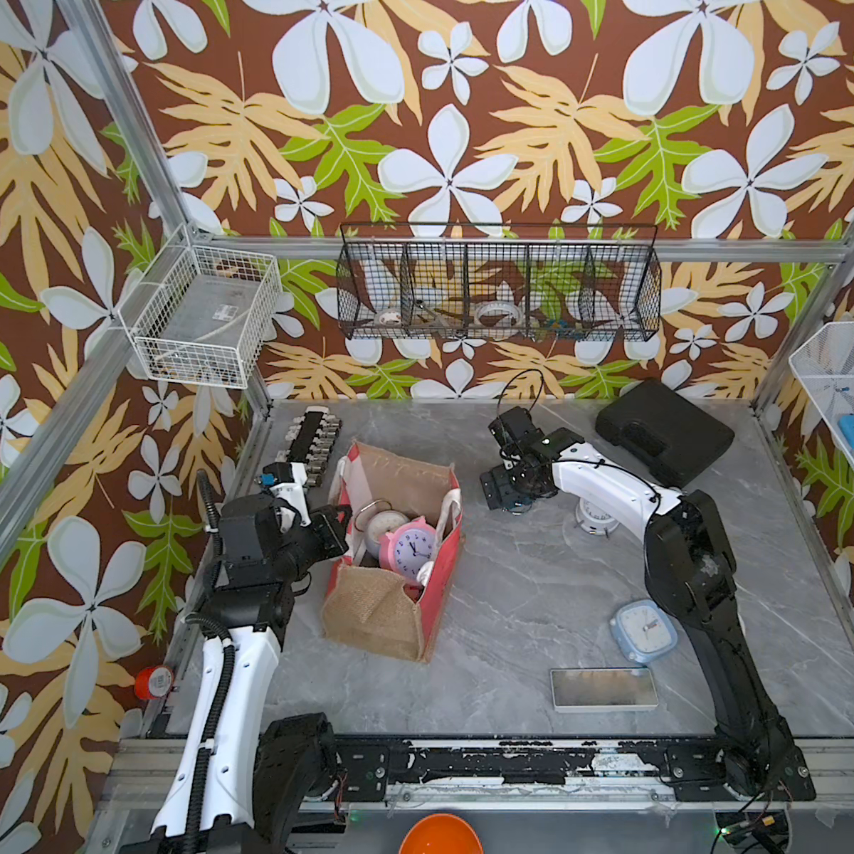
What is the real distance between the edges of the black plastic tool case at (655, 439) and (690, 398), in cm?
13.7
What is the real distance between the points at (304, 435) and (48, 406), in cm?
51.6
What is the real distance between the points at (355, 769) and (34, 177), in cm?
88.3
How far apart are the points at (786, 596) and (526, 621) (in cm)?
47.3
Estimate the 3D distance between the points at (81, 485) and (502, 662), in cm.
66.5
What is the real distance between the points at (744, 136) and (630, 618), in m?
0.789
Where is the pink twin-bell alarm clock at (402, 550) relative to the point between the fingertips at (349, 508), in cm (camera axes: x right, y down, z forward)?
7.1, 7.4, 5.6
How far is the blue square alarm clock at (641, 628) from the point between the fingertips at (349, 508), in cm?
51.1
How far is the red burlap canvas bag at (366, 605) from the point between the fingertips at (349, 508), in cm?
14.5
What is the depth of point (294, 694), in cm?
82.9
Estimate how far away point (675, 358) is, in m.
1.166
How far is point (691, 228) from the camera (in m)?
0.935
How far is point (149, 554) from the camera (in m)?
0.848
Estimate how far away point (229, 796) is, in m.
0.413
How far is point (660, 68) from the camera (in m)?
0.744
